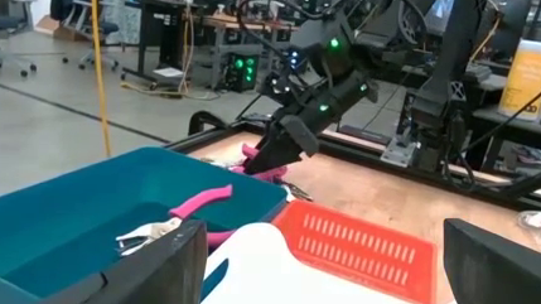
- closest to lens, the point at (83, 107) or the point at (226, 53): the point at (83, 107)
- the point at (177, 239) depth from viewpoint: 9 cm
- depth of the point at (265, 173): 57 cm
- estimated depth of the point at (66, 47): 487 cm
